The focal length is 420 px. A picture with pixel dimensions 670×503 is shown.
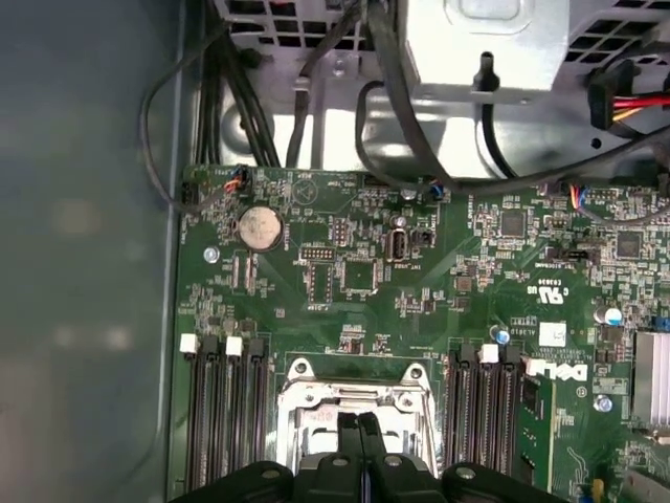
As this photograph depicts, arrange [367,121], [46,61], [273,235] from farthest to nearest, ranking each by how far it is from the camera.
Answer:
[367,121]
[273,235]
[46,61]

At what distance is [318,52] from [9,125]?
144 millimetres

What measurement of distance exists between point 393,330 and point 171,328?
0.352ft

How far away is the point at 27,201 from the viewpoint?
106 millimetres

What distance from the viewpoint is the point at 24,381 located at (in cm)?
10.7

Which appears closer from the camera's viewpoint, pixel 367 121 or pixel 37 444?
pixel 37 444

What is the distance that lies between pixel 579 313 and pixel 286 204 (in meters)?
0.154

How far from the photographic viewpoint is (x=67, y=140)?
4.75 inches

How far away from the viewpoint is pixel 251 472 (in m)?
0.102

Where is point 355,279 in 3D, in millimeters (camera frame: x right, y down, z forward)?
(10, 11, 202)

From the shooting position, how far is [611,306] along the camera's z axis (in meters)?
0.201

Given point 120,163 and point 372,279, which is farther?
point 372,279

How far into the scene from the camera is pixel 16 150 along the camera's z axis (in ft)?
0.333

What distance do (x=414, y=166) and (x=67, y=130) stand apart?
0.498ft

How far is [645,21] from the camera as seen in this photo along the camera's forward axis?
0.567 feet

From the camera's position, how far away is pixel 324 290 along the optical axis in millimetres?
202

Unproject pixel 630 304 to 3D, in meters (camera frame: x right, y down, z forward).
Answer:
(0.146, 0.024, 0.202)

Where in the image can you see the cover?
(313, 391)
